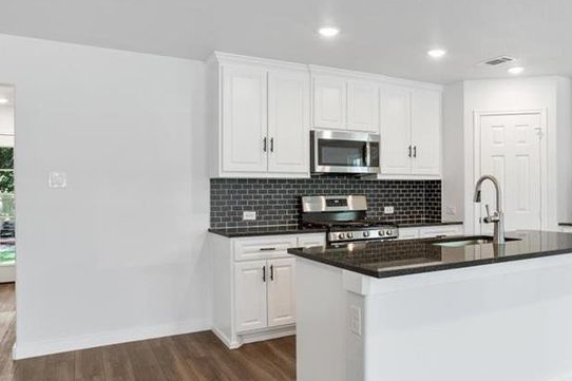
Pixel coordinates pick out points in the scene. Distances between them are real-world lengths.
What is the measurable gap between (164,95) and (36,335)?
217 cm

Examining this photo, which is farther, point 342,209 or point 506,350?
point 342,209

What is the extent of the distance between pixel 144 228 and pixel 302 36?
2.10m

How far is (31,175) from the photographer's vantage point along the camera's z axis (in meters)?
4.05

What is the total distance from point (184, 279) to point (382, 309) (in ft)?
8.72

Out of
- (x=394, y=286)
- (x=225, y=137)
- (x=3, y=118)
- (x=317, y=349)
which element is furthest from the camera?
(x=3, y=118)

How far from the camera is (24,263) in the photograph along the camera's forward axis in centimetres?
401

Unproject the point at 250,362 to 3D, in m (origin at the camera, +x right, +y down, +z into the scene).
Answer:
(-0.24, 1.26, 3.62)

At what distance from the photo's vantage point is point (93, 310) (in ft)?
13.8

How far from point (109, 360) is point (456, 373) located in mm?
2611

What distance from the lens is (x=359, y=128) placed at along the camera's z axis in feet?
15.9

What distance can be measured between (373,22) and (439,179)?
2.52 meters

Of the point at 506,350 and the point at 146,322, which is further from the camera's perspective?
the point at 146,322

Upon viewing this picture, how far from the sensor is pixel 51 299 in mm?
4077

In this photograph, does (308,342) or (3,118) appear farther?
(3,118)

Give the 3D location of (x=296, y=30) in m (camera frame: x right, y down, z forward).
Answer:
(0.09, -1.17, 3.57)

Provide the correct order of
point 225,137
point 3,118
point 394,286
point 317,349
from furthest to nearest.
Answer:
point 3,118 > point 225,137 > point 317,349 > point 394,286

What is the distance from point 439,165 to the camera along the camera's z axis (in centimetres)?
528

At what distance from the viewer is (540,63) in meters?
4.23

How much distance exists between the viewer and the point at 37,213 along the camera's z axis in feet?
13.3

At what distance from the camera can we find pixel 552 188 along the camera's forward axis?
4597mm

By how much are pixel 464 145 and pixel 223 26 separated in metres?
2.82

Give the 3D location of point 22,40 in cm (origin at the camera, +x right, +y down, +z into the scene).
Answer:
(-198, -114, 402)
